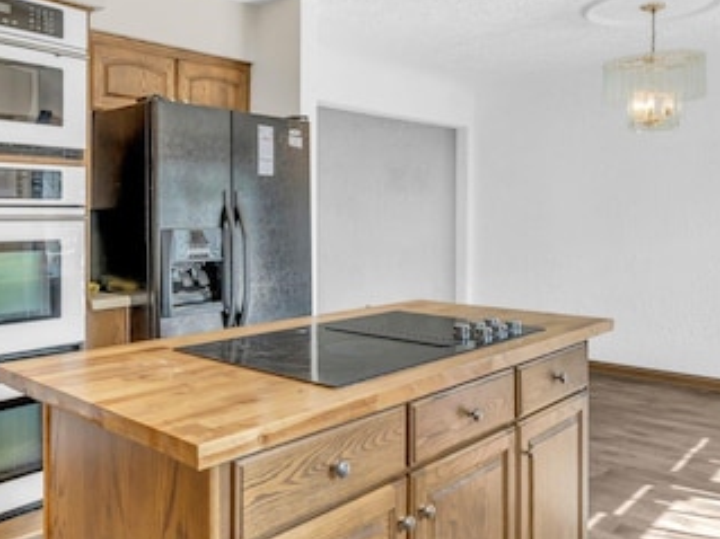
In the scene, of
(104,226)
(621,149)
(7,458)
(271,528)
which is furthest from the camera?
(621,149)

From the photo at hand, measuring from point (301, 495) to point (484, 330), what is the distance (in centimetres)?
80

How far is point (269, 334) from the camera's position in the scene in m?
2.09

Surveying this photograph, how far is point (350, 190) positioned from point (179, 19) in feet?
7.14

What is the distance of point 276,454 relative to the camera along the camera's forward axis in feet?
4.18

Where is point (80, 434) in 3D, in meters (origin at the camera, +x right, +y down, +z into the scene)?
(-0.58, 0.34, 1.49)

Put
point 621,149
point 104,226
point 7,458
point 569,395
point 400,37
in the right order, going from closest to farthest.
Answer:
point 569,395, point 7,458, point 104,226, point 400,37, point 621,149

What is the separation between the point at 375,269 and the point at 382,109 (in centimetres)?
129

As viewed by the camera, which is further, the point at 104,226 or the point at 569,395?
the point at 104,226

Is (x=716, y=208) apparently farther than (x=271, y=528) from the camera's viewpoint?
Yes

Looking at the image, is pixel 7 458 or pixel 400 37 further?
pixel 400 37

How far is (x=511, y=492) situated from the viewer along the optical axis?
192 centimetres

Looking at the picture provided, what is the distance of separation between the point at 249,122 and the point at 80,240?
928 mm

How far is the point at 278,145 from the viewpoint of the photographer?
3423mm

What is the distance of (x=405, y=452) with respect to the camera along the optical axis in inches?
61.8

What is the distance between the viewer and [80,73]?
284 cm

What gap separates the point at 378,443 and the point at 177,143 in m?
1.89

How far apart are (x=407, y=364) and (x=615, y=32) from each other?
145 inches

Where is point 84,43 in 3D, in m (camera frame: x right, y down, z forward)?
(-1.14, -0.94, 2.84)

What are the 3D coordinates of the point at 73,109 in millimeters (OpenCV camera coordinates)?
(-1177, -661, 2833)

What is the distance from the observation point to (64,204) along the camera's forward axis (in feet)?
9.31

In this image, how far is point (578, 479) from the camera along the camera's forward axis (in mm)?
2264
